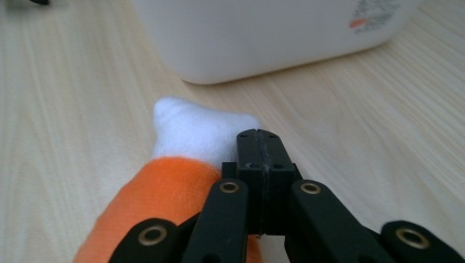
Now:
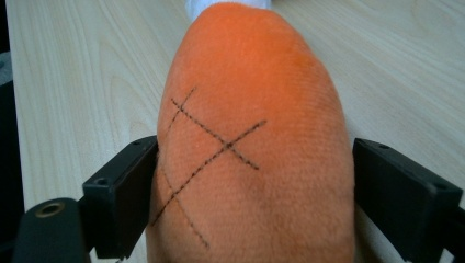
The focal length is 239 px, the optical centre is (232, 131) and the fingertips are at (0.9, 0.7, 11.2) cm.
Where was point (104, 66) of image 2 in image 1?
[17, 147]
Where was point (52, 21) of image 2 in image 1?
out of view
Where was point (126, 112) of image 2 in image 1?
[29, 215]
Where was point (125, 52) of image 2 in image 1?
[44, 132]
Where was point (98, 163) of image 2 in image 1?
out of view
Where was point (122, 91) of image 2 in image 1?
[30, 185]
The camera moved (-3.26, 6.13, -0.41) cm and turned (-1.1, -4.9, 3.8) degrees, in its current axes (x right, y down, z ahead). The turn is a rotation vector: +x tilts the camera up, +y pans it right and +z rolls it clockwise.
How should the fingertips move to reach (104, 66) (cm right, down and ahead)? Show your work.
Same point in image 1: (17, 147)
Lens distortion: small
Corrected for the turn = (17, 147) rotated by (1.1, 4.9, -3.8) degrees = (53, 154)
Shift in y = 154 - 66 = 88 px
Pixels from centre = 154 - 131 = 23 px
Depth = (focal length * move down - pixels from centre * move ahead) / shift = (239 * 6.13 - 23 * (-0.41)) / 88 = (1465.07 - (-9.43)) / 88 = 1474.5 / 88 = 16.8 cm
Right of the camera = (x - centre x) * depth / focal length = (104 - 232) * 16.8 / 239 = -9.0 cm
Down from the camera = (y - centre y) * depth / focal length = (66 - 131) * 16.8 / 239 = -4.6 cm
Offset = (right, down, depth) - fingertips = (-9.0, -4.6, 16.8) - (0.9, 0.7, 11.2) = (-9.9, -5.3, 5.6) cm
If I closed now, would that point be between the fingertips? no
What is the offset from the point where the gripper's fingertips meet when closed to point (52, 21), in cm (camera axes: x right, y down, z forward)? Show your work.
Same point in image 1: out of view, so can't triangulate
Estimated depth ≈ 20.2 cm
Right of the camera ≈ -15.4 cm
Down from the camera ≈ -9.4 cm
Offset = (right, down, depth) - fingertips = (-15.4, -9.4, 20.2) - (0.9, 0.7, 11.2) = (-16.3, -10.1, 9.0) cm
If I closed now, would that point be between the fingertips? no
